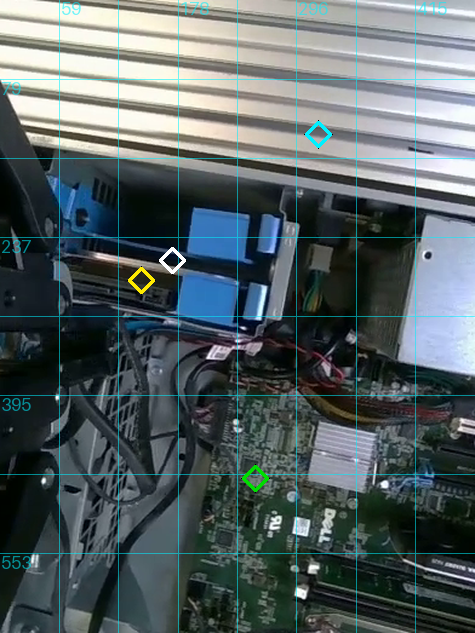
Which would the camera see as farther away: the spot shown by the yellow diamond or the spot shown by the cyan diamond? spot shown by the cyan diamond
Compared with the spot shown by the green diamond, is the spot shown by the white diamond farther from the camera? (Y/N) N
